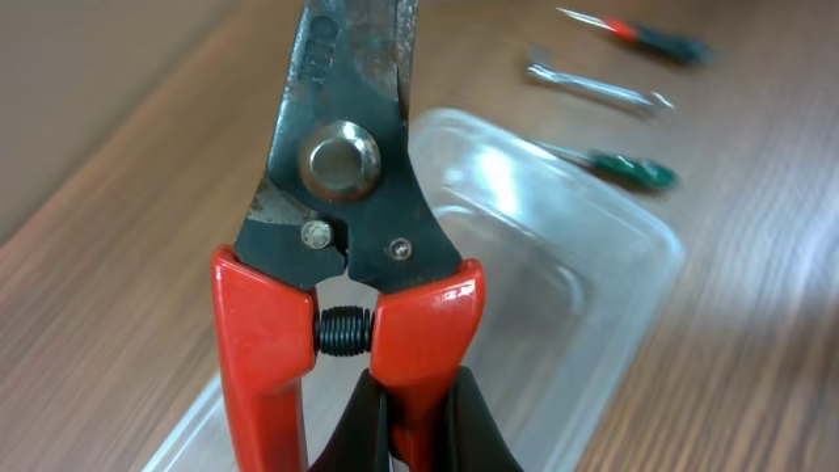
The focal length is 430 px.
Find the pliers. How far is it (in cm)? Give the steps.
Location: (338, 218)
Edges: (213, 270), (443, 229)
Size in pixels = √((443 − 213)² + (270 − 229)²) = 234 px
Physical size ≈ 4.4 cm
Depth = focal length × physical size / size in pixels = 430 × 4.4 / 234 = 8.1 cm
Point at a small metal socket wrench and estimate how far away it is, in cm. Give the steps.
Location: (645, 102)
Edges: (531, 60), (659, 110)
Size in pixels = √((659 − 531)² + (110 − 60)²) = 137 px
Physical size ≈ 13.0 cm
Depth = focal length × physical size / size in pixels = 430 × 13.0 / 137 = 40.8 cm
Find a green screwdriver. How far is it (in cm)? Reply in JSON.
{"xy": [645, 172], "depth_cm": 36.6}
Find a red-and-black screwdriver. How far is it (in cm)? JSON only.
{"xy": [688, 51], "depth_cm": 41.4}
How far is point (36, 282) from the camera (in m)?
0.377
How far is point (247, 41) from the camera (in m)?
0.456
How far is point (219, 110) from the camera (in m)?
0.427
